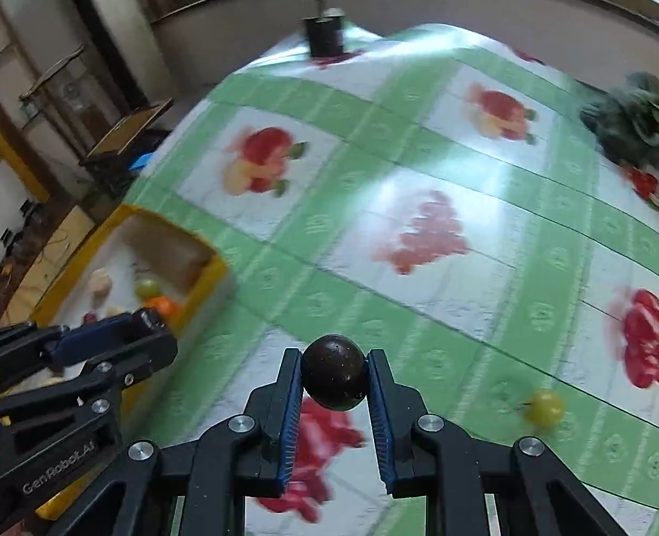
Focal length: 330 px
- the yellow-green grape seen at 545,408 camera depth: 159 mm
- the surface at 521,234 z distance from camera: 246 mm
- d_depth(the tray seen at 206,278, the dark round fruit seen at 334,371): 130 mm
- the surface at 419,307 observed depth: 232 mm
